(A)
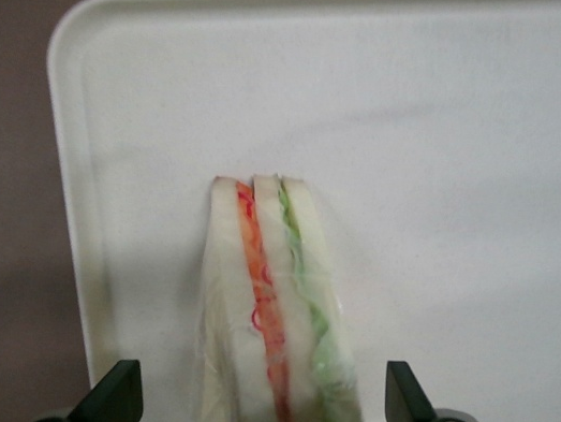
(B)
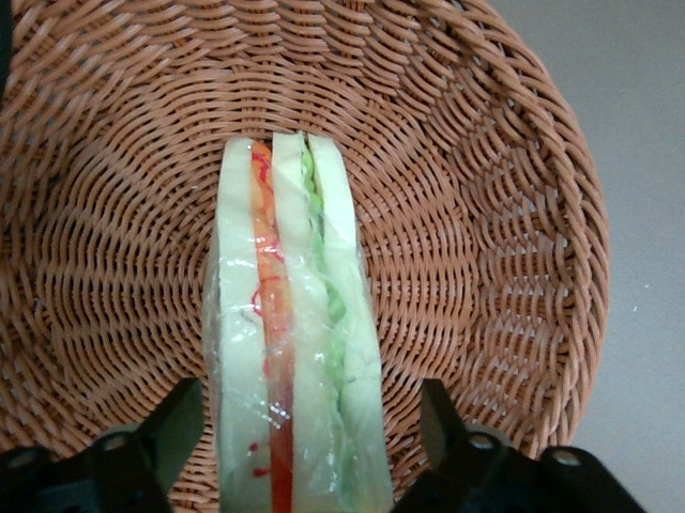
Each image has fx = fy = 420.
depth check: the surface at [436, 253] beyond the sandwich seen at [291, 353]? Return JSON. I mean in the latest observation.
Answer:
{"result": true}
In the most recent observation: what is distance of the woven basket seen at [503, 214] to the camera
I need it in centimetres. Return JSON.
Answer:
{"result_cm": 18.9}
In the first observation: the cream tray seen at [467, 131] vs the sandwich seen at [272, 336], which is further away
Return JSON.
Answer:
{"result": "cream tray"}
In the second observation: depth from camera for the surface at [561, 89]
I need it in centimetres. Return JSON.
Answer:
{"result_cm": 21.6}
